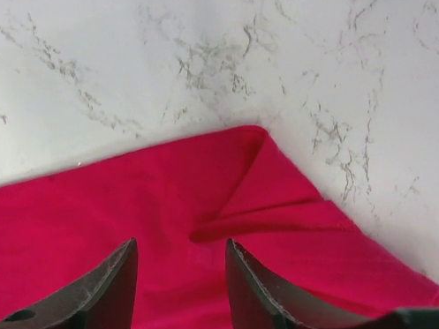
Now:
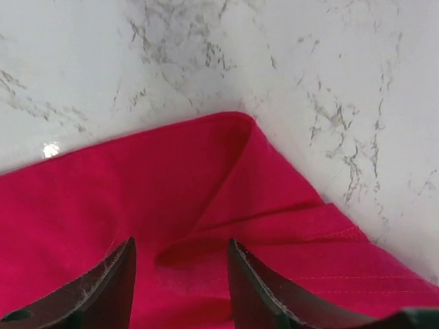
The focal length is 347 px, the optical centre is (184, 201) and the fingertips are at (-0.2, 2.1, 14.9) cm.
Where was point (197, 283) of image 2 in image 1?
[219, 260]
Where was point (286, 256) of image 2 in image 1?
[293, 241]
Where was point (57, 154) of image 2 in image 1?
[119, 153]
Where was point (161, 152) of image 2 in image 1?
[196, 154]
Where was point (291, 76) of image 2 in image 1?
[297, 100]
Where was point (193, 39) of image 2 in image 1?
[223, 72]
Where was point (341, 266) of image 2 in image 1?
[338, 252]
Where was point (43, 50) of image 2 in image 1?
[115, 78]
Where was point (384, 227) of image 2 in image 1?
[376, 223]
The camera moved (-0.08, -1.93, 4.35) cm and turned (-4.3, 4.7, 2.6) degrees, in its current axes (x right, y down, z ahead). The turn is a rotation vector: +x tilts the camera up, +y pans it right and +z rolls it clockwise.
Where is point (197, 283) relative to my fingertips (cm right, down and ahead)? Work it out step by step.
Same point in image 1: (219, 260)
Lens distortion: small
Without the rotation = (219, 260) rotated by (4.3, -4.7, -2.6) degrees = (192, 232)
Shift in y = 232 - 283 = -51 px
Pixels from centre = 232 - 201 = 31 px
Depth = (focal length · move down - pixels from centre · move ahead) / shift = (347 · (-1.93) - 31 · 4.35) / (-51) = (-669.71 - 134.85) / (-51) = -804.56 / (-51) = 15.8 cm
Right of the camera = (x - centre x) · depth / focal length = (197 - 184) · 15.8 / 347 = 0.6 cm
Down from the camera = (y - centre y) · depth / focal length = (283 - 201) · 15.8 / 347 = 3.7 cm
Offset = (right, down, depth) - fingertips = (0.6, 3.7, 15.8) - (-0.2, 2.1, 14.9) = (0.8, 1.6, 0.9) cm
Would closing now pinch that exact spot? maybe
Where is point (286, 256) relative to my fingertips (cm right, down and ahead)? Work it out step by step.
Same point in image 1: (293, 241)
Lens distortion: small
Without the rotation = (293, 241) rotated by (4.3, -4.7, -2.6) degrees = (263, 210)
Shift in y = 210 - 256 = -46 px
Pixels from centre = 210 - 201 = 9 px
Depth = (focal length · move down - pixels from centre · move ahead) / shift = (347 · (-1.93) - 9 · 4.35) / (-46) = (-669.71 - 39.15) / (-46) = -708.86 / (-46) = 15.4 cm
Right of the camera = (x - centre x) · depth / focal length = (286 - 184) · 15.4 / 347 = 4.5 cm
Down from the camera = (y - centre y) · depth / focal length = (256 - 201) · 15.4 / 347 = 2.4 cm
Offset = (right, down, depth) - fingertips = (4.5, 2.4, 15.4) - (-0.2, 2.1, 14.9) = (4.7, 0.3, 0.5) cm
Would closing now pinch that exact spot? maybe
